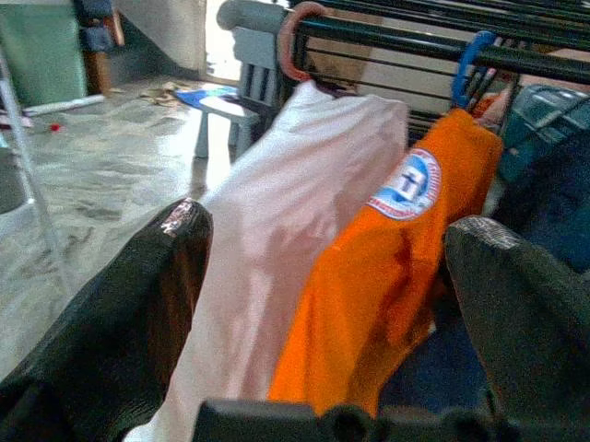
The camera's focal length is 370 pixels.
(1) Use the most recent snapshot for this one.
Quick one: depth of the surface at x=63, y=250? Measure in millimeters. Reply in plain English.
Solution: 1188 millimetres.
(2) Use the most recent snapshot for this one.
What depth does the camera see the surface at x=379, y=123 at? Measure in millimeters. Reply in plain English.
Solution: Maybe 388 millimetres.
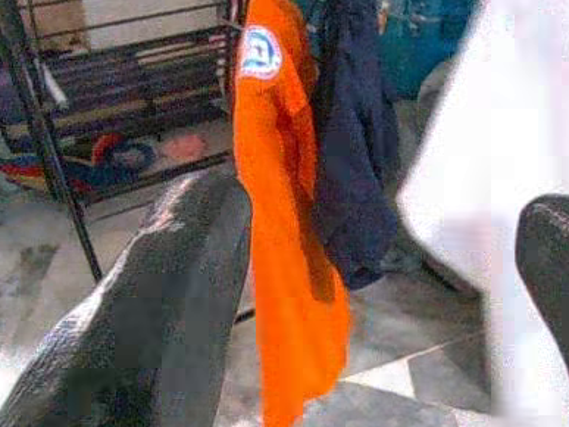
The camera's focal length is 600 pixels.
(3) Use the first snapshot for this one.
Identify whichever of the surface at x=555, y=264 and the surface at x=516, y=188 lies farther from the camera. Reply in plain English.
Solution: The surface at x=516, y=188, I'd say.
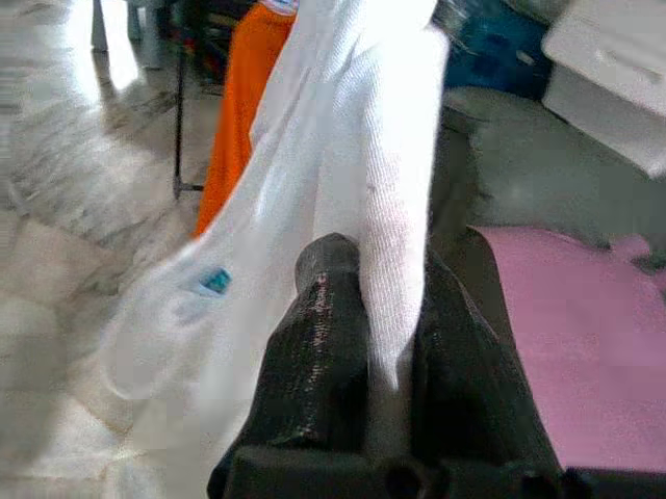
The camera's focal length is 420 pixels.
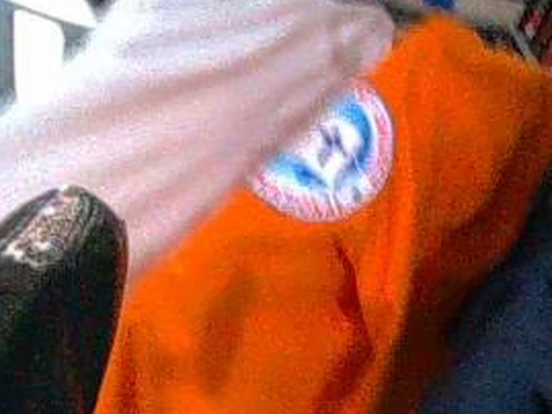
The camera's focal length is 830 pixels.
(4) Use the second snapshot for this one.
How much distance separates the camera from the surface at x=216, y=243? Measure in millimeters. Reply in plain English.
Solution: The camera is 83 millimetres from the surface at x=216, y=243.
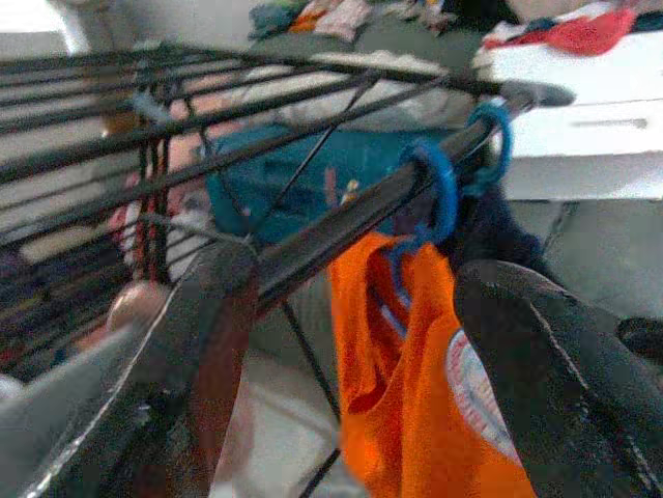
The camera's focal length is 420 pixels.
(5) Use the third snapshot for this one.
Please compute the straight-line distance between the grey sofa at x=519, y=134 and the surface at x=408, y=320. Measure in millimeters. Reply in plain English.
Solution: Roughly 922 millimetres.
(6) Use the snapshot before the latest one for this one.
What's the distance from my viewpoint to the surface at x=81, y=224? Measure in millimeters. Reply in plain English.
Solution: The surface at x=81, y=224 sits about 90 millimetres away.
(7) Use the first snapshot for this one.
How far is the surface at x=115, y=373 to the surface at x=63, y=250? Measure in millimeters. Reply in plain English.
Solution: My estimate is 1337 millimetres.
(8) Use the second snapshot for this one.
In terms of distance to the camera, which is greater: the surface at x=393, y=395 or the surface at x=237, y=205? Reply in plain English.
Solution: The surface at x=393, y=395 is the farther one.
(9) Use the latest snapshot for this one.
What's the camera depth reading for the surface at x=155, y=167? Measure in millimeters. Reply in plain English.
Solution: The surface at x=155, y=167 sits about 960 millimetres away.
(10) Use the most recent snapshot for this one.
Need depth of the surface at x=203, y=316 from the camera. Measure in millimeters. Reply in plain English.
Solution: Maybe 68 millimetres.
